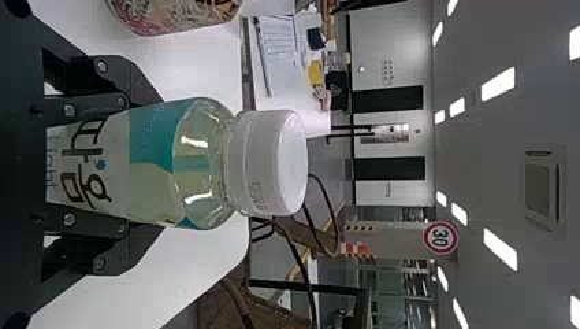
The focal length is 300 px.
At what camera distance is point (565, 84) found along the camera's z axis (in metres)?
2.84

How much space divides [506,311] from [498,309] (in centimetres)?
27.1

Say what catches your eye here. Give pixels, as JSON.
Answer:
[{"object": "cap", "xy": [270, 163]}]

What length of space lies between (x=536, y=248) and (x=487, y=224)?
4.948 ft

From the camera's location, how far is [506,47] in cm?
405.9

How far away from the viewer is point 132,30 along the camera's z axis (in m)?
0.27

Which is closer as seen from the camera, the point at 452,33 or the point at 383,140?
the point at 452,33

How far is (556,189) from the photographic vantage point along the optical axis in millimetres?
2976

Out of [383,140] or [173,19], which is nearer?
[173,19]

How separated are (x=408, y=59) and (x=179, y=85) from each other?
9.27 m

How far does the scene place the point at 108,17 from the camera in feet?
0.81

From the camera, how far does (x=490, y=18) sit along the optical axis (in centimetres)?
455.4

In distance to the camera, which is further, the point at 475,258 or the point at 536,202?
the point at 475,258

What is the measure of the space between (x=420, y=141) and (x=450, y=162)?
6.067ft

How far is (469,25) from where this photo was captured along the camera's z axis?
17.931 feet

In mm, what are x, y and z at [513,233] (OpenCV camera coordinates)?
(2941, 942, 3939)

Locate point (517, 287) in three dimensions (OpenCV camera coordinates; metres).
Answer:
(2.946, 1.630, 3.875)

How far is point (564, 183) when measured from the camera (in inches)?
112.16
